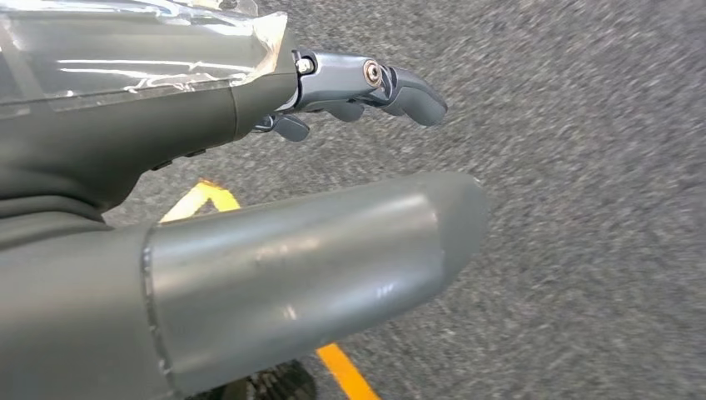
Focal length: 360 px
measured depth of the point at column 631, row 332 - 49 cm
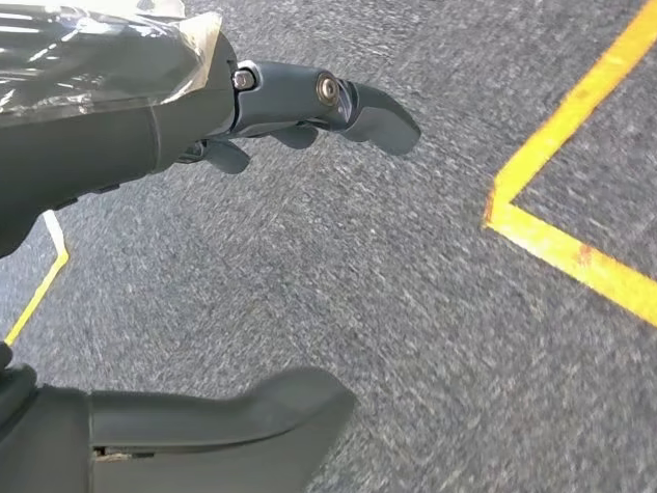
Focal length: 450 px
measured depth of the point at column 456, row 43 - 64 cm
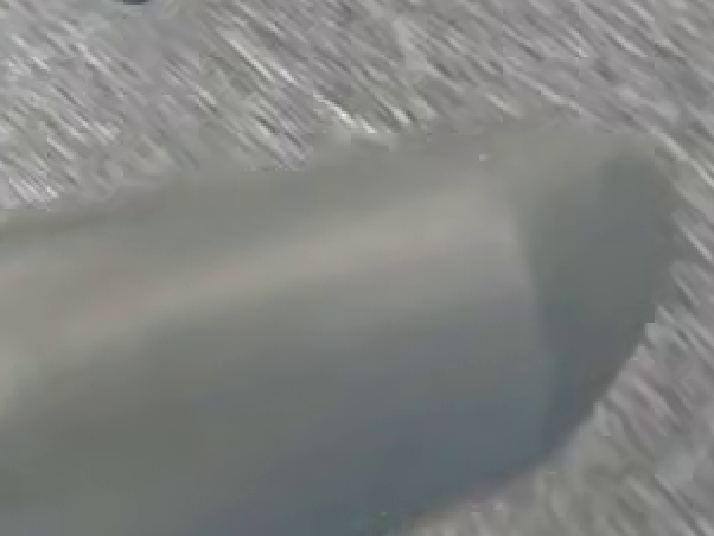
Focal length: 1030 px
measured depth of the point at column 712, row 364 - 53 cm
